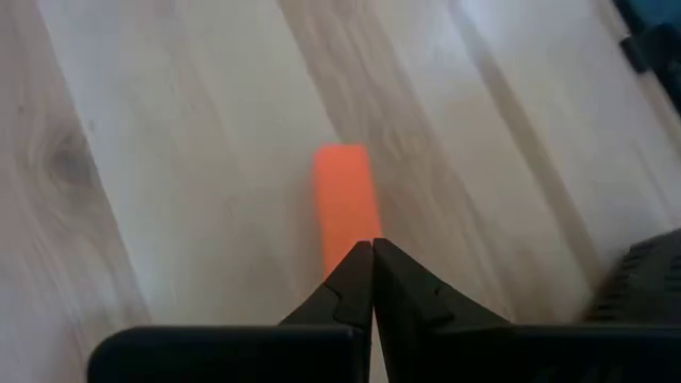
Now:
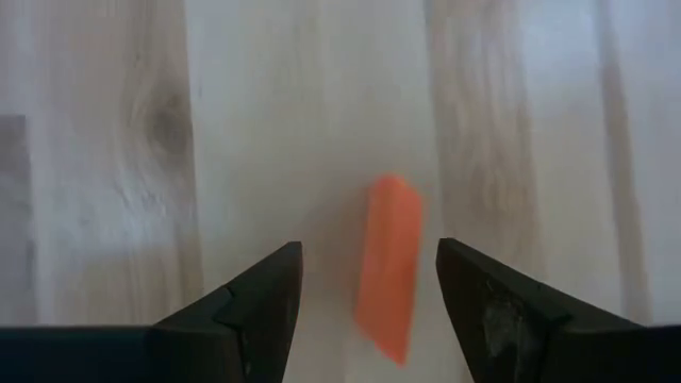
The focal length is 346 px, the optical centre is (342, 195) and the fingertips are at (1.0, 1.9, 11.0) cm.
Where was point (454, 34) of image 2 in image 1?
[315, 23]
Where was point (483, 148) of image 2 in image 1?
[371, 105]
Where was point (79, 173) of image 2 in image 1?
out of view
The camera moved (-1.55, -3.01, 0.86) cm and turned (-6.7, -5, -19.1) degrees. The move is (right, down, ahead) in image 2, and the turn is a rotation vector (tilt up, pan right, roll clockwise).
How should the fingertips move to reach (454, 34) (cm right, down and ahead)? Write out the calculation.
In image 1: (315, 23)
Lens distortion: small
Without the rotation = (315, 23) rotated by (6.7, 5, 19.1) degrees = (413, -25)
Shift in y = -25 − 34 = -59 px
Pixels from centre = -25 − 195 = -220 px
Depth = (focal length × move down − pixels from centre × move ahead) / shift = (346 × (-3.01) − (-220) × 0.86) / (-59) = (-1041.46 − (-189.2)) / (-59) = -852.26 / (-59) = 14.4 cm
Right of the camera = (x − centre x) × depth / focal length = (454 − 342) × 14.4 / 346 = 4.7 cm
Down from the camera = (y − centre y) × depth / focal length = (34 − 195) × 14.4 / 346 = -6.7 cm
From the fingertips = (right, down, depth) − fingertips = (4.7, -6.7, 14.4) − (1.0, 1.9, 11.0) = (3.7, -8.6, 3.4) cm
Between the fingers? no
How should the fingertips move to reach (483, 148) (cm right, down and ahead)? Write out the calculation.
In image 1: (371, 105)
Lens distortion: small
Without the rotation = (371, 105) rotated by (6.7, 5, 19.1) degrees = (439, 80)
Shift in y = 80 − 148 = -68 px
Pixels from centre = 80 − 195 = -115 px
Depth = (focal length × move down − pixels from centre × move ahead) / shift = (346 × (-3.01) − (-115) × 0.86) / (-68) = (-1041.46 − (-98.9)) / (-68) = -942.56 / (-68) = 13.9 cm
Right of the camera = (x − centre x) × depth / focal length = (483 − 342) × 13.9 / 346 = 5.7 cm
Down from the camera = (y − centre y) × depth / focal length = (148 − 195) × 13.9 / 346 = -1.9 cm
From the fingertips = (right, down, depth) − fingertips = (5.7, -1.9, 13.9) − (1.0, 1.9, 11.0) = (4.7, -3.8, 2.9) cm
Between the fingers? no
